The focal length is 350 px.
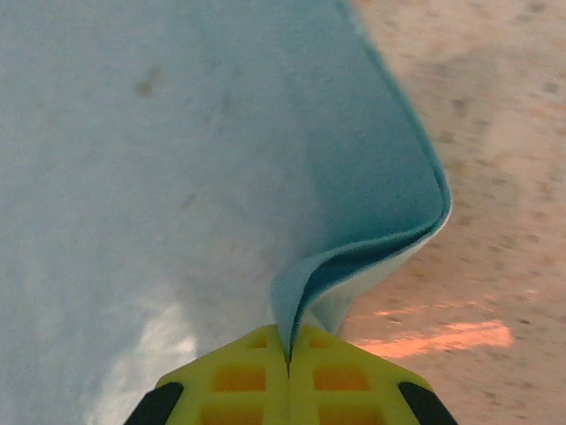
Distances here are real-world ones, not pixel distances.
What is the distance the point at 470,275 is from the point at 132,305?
0.427 ft

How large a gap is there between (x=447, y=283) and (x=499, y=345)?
0.087 ft

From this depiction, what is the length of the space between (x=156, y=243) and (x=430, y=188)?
10.2 cm

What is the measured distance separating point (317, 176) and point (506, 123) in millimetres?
57

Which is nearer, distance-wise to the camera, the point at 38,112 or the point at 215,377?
the point at 215,377

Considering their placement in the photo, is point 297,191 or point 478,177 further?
point 297,191

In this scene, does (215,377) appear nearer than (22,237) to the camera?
Yes

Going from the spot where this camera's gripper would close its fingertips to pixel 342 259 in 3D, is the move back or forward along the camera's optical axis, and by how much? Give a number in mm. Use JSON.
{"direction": "forward", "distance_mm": 23}

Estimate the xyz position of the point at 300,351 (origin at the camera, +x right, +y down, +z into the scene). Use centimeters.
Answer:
(0.3, 2.9, 7.5)

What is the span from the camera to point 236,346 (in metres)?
0.078

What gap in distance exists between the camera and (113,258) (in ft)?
0.457

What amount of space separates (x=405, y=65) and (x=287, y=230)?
6.5 centimetres

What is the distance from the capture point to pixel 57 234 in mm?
138

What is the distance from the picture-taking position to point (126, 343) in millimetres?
153

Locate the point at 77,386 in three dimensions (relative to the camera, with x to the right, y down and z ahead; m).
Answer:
(-0.100, 0.082, 0.165)

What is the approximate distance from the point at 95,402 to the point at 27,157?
0.119 metres

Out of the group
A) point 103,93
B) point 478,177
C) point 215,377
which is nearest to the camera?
point 215,377

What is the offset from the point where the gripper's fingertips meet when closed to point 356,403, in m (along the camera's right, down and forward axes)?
(0.011, -0.003, -0.035)

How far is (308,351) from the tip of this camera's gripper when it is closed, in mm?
19

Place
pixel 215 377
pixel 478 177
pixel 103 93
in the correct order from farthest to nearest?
pixel 103 93 > pixel 478 177 > pixel 215 377

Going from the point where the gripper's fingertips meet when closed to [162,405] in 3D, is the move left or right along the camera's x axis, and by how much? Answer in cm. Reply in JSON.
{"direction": "left", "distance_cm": 2.1}

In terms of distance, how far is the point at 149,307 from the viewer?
145mm

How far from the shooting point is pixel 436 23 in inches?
3.69

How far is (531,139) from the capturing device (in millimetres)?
93

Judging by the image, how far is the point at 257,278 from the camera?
13.3 cm

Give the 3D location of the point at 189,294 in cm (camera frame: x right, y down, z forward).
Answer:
(-3.9, 3.2, 14.1)

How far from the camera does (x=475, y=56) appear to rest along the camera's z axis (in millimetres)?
93
